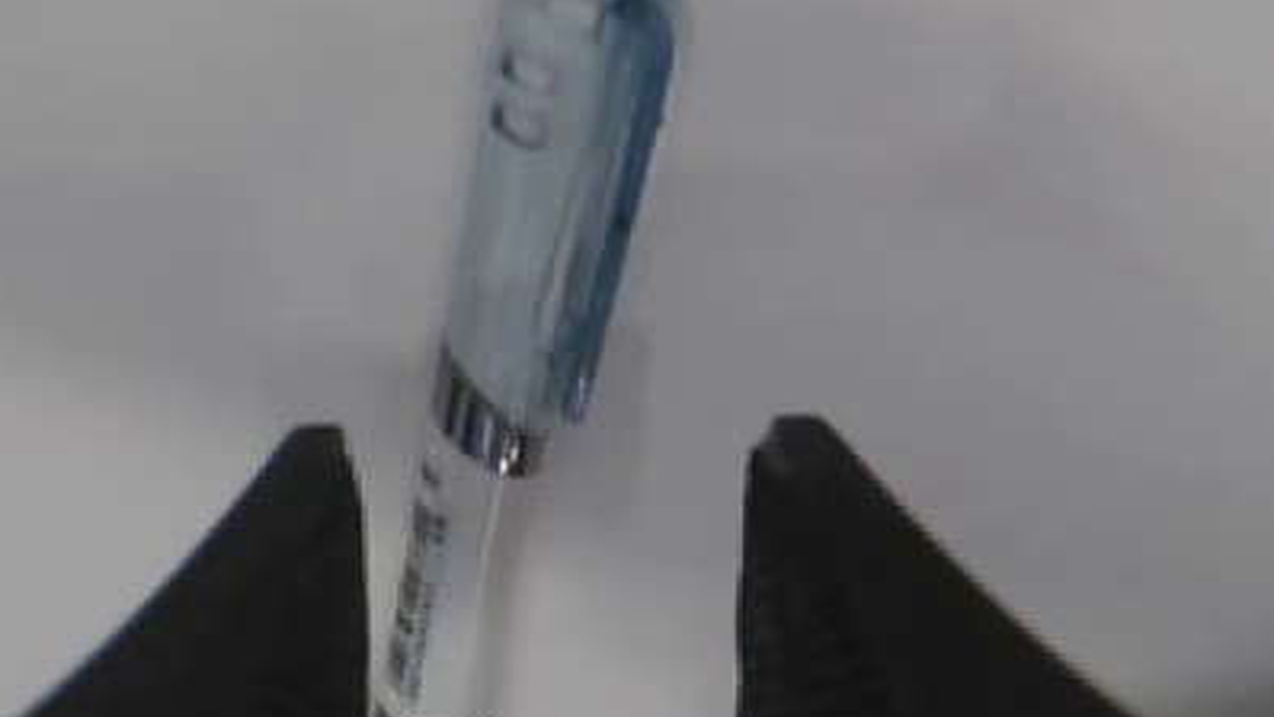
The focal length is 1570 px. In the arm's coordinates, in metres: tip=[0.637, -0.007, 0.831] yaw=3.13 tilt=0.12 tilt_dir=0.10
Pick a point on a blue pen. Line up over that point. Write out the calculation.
Blue pen: at (587, 36)
Spot straight below the gripper: (573, 289)
Error right in the image ≈ 0.001 m
Error up in the image ≈ 0.024 m
Image right, in the arm's axes = (cos(yaw), sin(yaw)) = (cos(3.13), sin(3.13)) = (-1.000, 0.012)
Image up, in the arm's axes = (-sin(yaw), cos(yaw)) = (-0.012, -1.000)
Move = error right · image right + error up · image up = 0.001 · (-1.000, 0.012) + 0.024 · (-0.012, -1.000) = (-0.001, -0.024) m
Goal = tip + move = (0.637, -0.007) + (-0.001, -0.024) = (0.636, -0.031) m
Distance to move = √((-0.001)² + (-0.024)²) = 0.024 m
Lined up before the move (within 0.02 m)? 0.024 ≥ 0.02, so no
